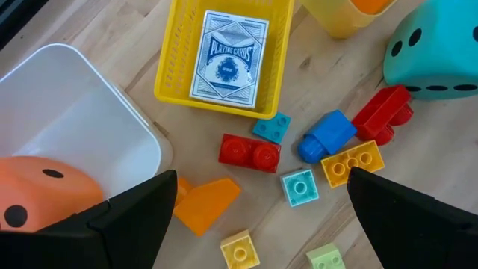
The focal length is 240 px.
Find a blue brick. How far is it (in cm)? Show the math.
Location: (271, 128)
Opposite edges: (265, 139), (278, 113)
Apparent size = √((278 − 265)² + (139 − 113)²) = 29 px
True size ≈ 3.1 cm
Distance from the camera = focal length × true size / apparent size = 240 × 3.1 / 29 = 25.7 cm
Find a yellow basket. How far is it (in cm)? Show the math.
Location: (176, 94)
Opposite edges: (164, 41), (285, 60)
Apparent size = √((285 − 164)² + (60 − 41)²) = 122 px
True size ≈ 11.3 cm
Distance from the camera = focal length × true size / apparent size = 240 × 11.3 / 122 = 22.2 cm
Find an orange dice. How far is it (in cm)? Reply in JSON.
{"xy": [48, 190], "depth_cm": 19.7}
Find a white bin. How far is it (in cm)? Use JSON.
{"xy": [73, 122], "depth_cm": 26.6}
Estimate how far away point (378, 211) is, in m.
0.086
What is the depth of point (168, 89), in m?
0.230
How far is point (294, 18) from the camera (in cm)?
28.8
